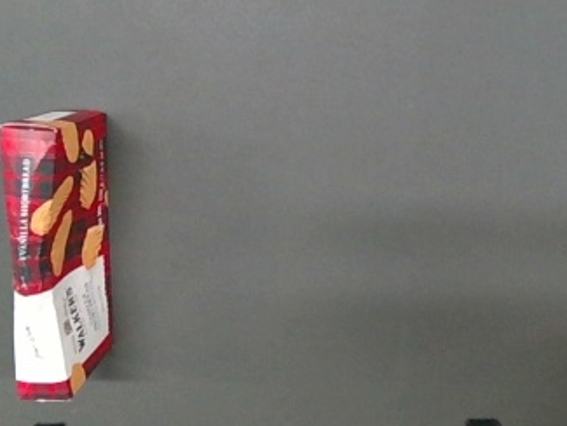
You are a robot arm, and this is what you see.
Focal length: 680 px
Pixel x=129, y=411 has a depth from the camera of 0.60 m.
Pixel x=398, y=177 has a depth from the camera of 0.54 m.
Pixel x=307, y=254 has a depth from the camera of 0.56 m.
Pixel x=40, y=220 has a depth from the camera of 0.45 m.
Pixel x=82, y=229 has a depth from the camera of 0.51 m.
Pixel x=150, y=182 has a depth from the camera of 0.55 m.
